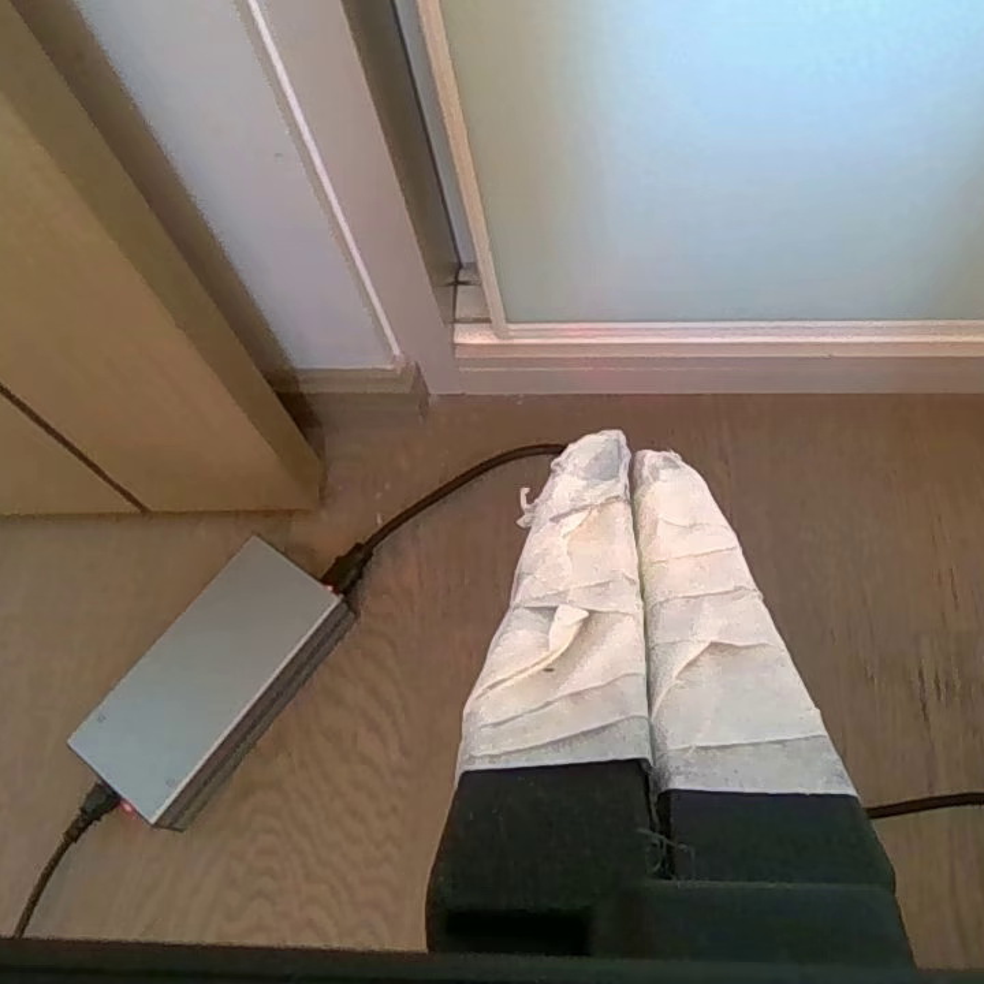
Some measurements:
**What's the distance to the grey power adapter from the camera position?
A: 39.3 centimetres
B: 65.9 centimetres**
B

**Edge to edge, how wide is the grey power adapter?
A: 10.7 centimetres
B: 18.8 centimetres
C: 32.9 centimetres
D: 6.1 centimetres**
A

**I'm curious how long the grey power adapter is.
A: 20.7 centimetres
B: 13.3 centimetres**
A

